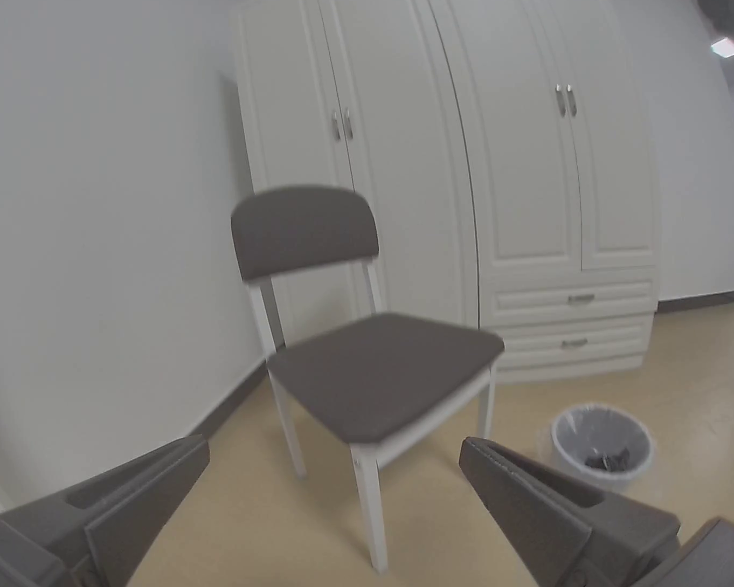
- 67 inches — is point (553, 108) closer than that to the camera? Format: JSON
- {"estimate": true}
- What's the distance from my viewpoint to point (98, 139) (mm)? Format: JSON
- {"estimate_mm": 536}
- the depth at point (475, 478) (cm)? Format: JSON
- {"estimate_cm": 7.8}
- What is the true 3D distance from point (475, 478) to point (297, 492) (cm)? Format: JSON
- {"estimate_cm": 80.5}
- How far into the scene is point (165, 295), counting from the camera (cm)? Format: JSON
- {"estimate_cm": 79.6}
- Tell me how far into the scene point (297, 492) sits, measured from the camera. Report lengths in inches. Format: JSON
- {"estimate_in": 26.2}
